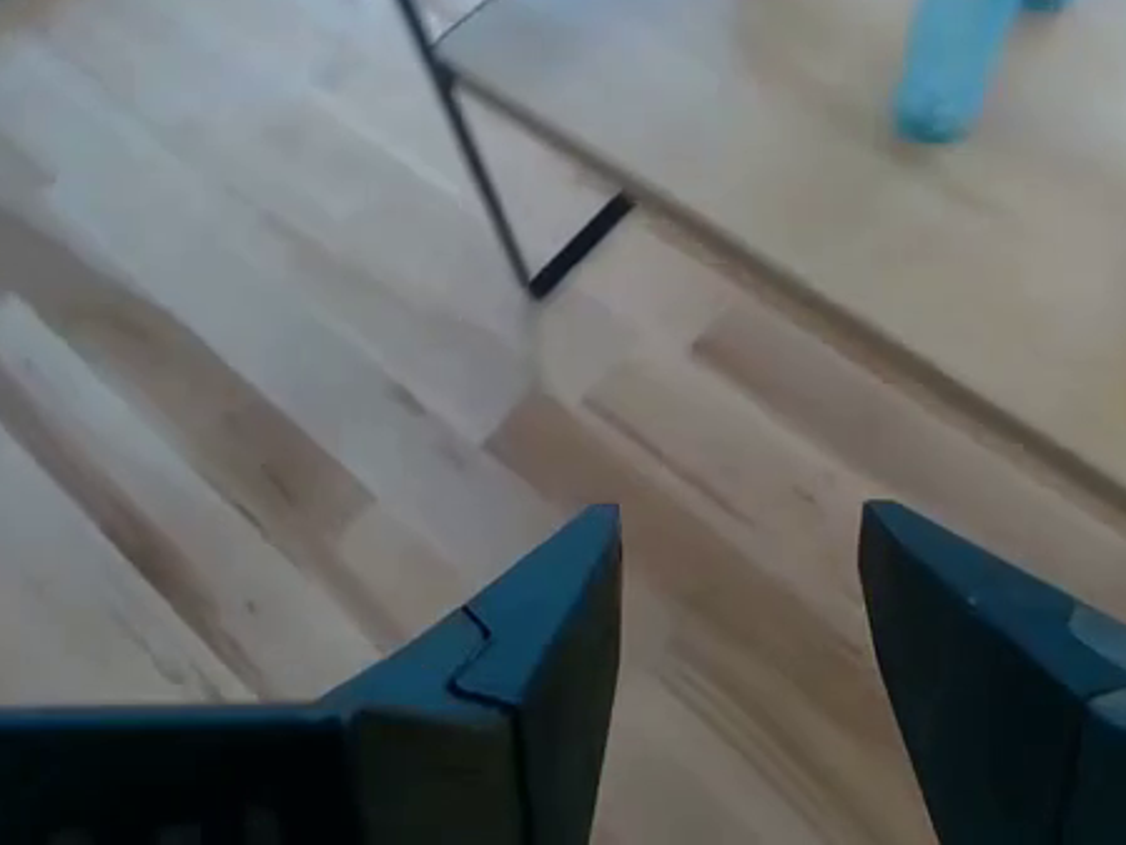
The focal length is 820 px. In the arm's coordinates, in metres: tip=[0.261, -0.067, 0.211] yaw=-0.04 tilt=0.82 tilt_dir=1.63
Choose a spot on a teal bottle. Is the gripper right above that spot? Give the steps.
Teal bottle: at (959, 41)
Going straight down, the gripper lands at: (764, 699)
Error right in the image ≈ 0.056 m
Error up in the image ≈ 0.137 m
Image right, in the arm's axes = (cos(yaw), sin(yaw)) = (cos(-0.04), sin(-0.04)) = (0.999, -0.040)
Image up, in the arm's axes = (-sin(yaw), cos(yaw)) = (0.040, 0.999)
Move = error right × image right + error up × image up = 0.056 × (0.999, -0.040) + 0.137 × (0.040, 0.999) = (0.061, 0.135) m
Goal = tip + move = (0.261, -0.067) + (0.061, 0.135) = (0.322, 0.068) m
Distance to move = √(0.061² + 0.135²) = 0.148 m
Lined up (within 0.02 m)? 0.148 ≥ 0.02, so no
